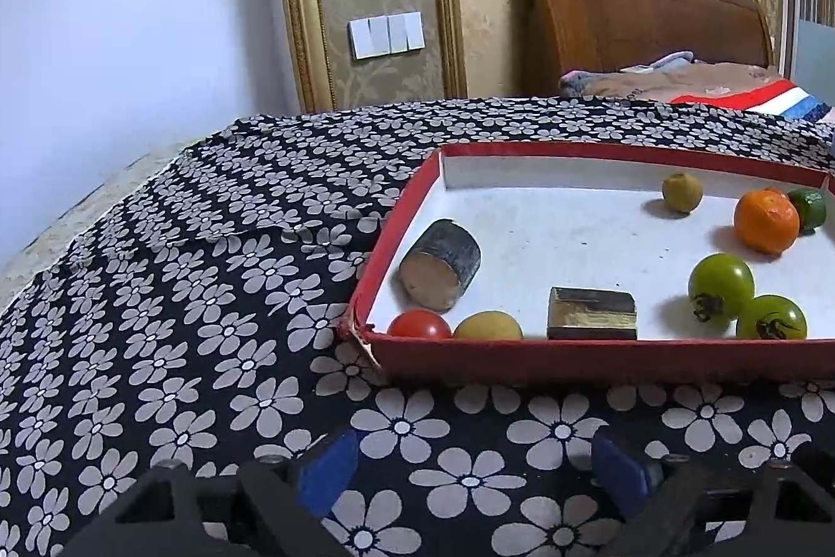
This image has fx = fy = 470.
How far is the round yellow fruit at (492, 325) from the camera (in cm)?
19.6
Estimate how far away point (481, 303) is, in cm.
23.4
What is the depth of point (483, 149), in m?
0.312
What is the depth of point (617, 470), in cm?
11.6
